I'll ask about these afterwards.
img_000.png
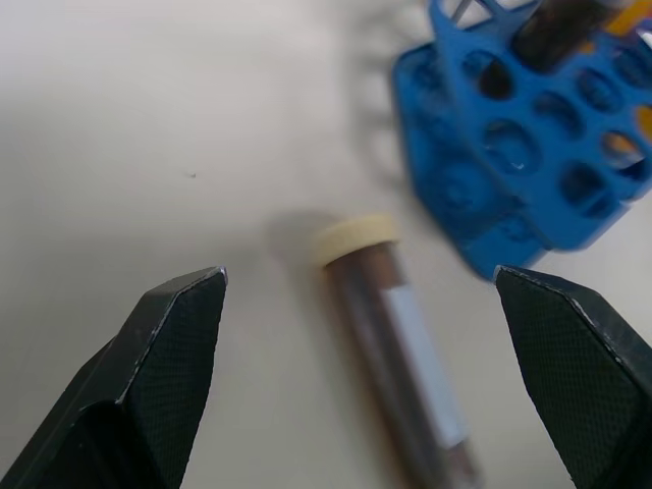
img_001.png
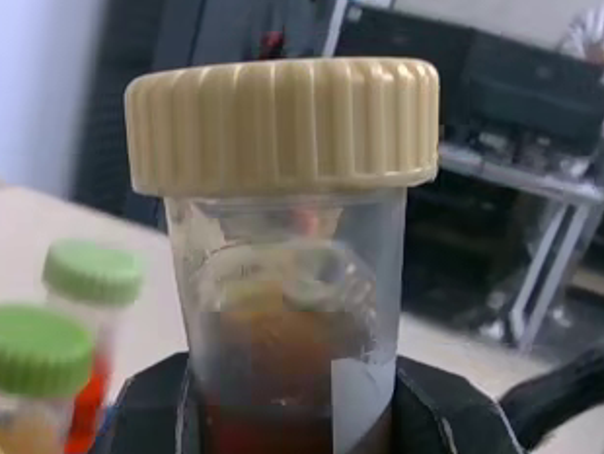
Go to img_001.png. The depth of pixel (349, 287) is 7.8 centimetres.
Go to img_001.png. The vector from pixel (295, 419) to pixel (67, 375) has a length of 13.6 centimetres.
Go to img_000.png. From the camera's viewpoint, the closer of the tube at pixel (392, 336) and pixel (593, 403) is pixel (593, 403).
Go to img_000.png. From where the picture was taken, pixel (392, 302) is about 15.3 centimetres away.
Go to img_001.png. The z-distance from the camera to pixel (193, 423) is 7.9 centimetres.
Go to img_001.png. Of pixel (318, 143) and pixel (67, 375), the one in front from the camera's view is pixel (318, 143).
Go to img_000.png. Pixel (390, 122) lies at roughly 21.0 centimetres from the camera.
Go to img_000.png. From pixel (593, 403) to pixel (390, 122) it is 17.1 centimetres.
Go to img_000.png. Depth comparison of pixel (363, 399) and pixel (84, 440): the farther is pixel (363, 399).
